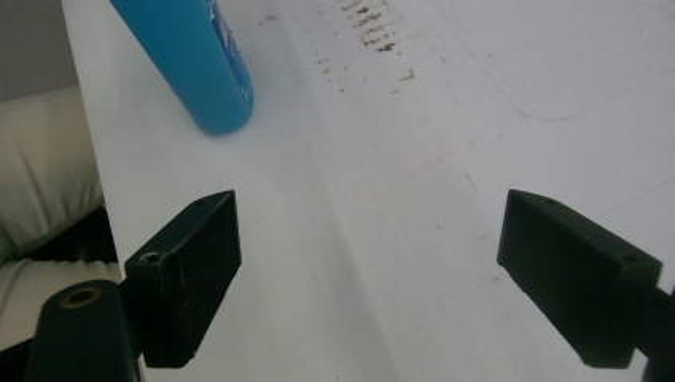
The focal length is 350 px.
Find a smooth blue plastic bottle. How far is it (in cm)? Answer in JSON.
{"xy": [182, 32], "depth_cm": 16.9}
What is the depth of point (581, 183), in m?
0.242
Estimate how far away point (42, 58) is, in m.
1.095
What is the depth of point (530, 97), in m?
0.267
